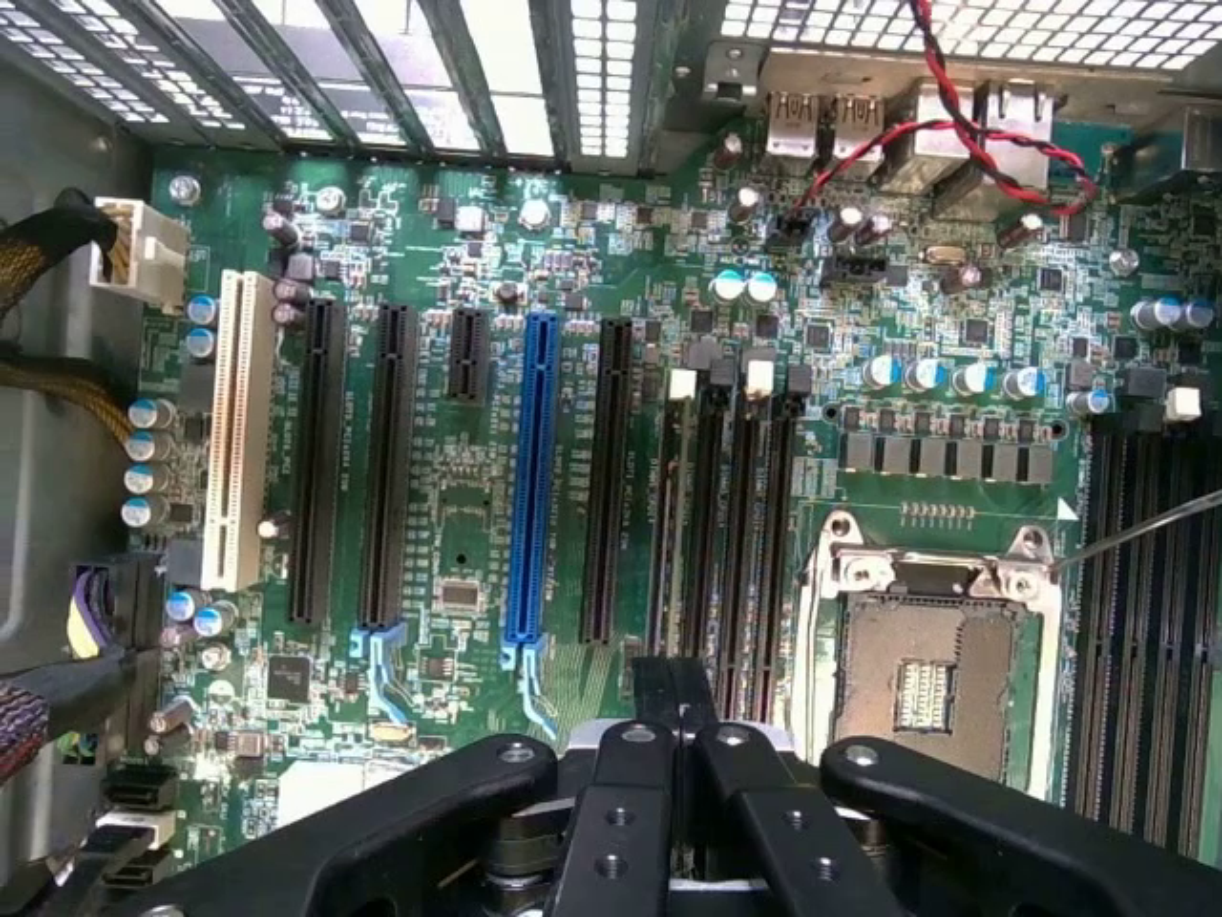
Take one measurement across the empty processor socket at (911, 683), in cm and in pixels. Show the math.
Actual size ≈ 4.9 cm
Edge pixels: (842, 678), (1009, 691)
Size in pixels = √((1009 - 842)² + (691 - 678)²) = 168 px
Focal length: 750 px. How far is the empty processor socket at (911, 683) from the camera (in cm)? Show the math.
Distance from the camera = focal length · actual size / size in pixels = 750 · 4.9 / 168 = 21.9 cm
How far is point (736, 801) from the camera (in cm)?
9.2
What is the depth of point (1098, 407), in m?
0.208
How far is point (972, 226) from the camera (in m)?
0.216
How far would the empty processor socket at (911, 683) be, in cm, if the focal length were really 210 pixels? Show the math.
Distance from the camera = focal length · actual size / size in pixels = 210 · 4.9 / 168 = 6.1 cm
